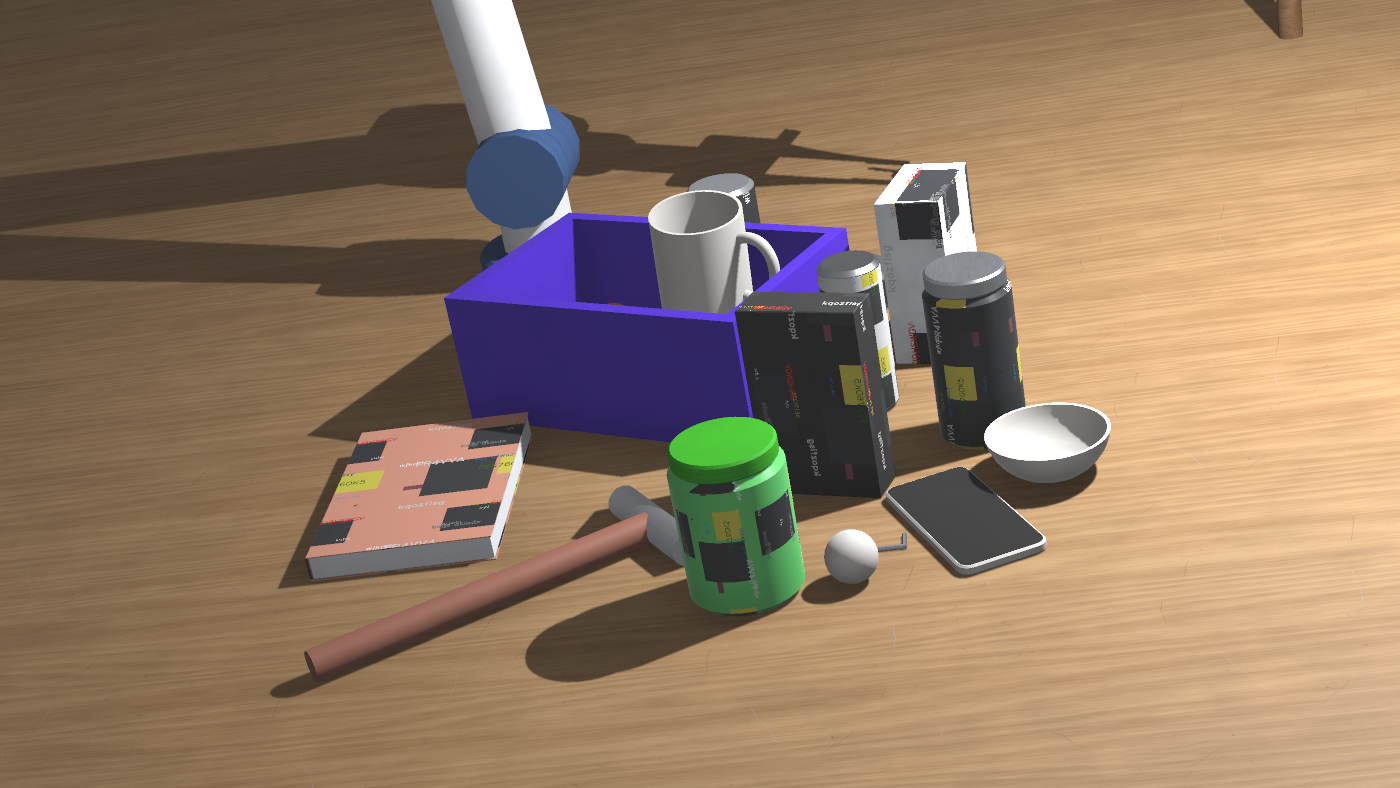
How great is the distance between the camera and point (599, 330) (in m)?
1.861

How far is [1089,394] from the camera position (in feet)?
5.986

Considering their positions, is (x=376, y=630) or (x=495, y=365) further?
(x=495, y=365)

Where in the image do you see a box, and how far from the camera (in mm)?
[916,238], 1879 mm

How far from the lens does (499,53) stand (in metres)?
2.158

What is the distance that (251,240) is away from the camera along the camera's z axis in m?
2.547

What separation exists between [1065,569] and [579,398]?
1.671 ft

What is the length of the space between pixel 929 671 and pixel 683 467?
22.6cm

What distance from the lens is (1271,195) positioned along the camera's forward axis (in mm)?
2149

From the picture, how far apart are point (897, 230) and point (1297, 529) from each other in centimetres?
46.7

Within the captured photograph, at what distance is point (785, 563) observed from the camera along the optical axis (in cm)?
158.5

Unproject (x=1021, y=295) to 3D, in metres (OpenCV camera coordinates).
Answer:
(0.298, -0.091, 2.032)

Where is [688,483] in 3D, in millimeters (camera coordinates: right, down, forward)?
(-8, 64, 1559)

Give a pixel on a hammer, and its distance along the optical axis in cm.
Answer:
[504,585], 165.5 cm

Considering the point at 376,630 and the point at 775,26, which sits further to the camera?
the point at 775,26

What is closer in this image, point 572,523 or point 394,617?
point 394,617

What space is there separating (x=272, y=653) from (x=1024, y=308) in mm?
760

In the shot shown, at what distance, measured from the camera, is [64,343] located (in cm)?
234.2

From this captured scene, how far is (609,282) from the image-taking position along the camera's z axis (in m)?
2.082
